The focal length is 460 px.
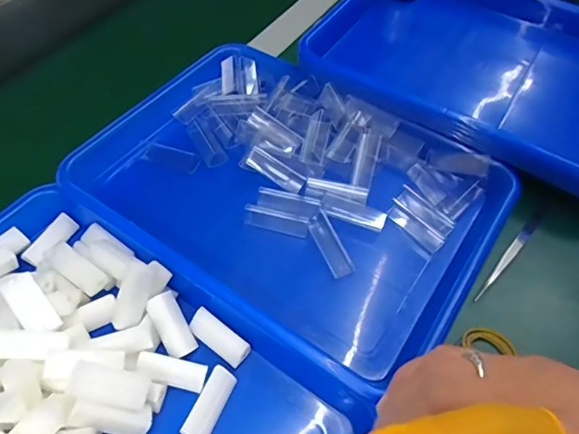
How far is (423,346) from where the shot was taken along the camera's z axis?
33.4cm

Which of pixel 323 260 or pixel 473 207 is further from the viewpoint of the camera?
pixel 473 207

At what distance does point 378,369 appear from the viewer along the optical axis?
320mm

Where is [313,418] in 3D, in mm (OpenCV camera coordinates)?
(16, 134, 306)

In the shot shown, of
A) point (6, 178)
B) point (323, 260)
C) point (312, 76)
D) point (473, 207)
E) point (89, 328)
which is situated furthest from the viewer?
point (6, 178)

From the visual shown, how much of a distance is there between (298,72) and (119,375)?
0.33 meters

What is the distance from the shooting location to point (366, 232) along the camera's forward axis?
38.6 cm

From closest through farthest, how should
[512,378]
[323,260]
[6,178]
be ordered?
[512,378]
[323,260]
[6,178]

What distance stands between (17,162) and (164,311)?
5.647 feet

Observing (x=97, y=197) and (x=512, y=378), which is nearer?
(x=512, y=378)

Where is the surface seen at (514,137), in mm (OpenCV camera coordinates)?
(194, -69, 399)

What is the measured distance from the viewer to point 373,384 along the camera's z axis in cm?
31.6

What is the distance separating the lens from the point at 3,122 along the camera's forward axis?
5.650 ft

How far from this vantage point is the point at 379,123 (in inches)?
17.21

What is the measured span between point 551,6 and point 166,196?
48.6cm

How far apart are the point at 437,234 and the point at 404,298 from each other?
0.07m

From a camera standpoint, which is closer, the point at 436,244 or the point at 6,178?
the point at 436,244

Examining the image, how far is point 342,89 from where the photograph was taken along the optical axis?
17.70 inches

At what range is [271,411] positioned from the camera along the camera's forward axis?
308mm

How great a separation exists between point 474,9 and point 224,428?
545 millimetres

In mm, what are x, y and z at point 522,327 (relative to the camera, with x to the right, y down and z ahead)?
(185, 88, 368)

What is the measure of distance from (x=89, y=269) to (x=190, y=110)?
196mm

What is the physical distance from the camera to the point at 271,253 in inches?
14.90
